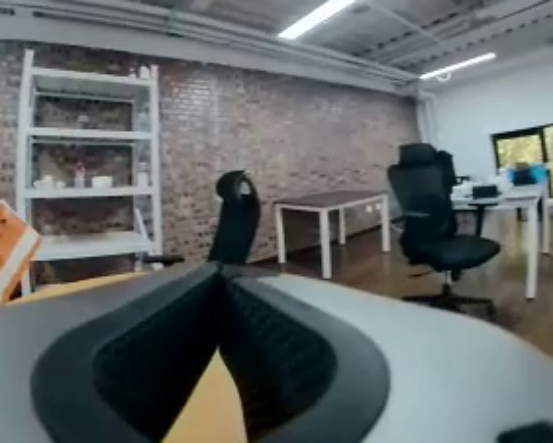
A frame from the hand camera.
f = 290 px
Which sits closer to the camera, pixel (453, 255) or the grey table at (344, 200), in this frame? pixel (453, 255)
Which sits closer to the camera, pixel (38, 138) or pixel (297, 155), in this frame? pixel (38, 138)
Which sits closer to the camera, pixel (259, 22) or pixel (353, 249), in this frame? pixel (259, 22)
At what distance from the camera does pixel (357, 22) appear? 292 centimetres
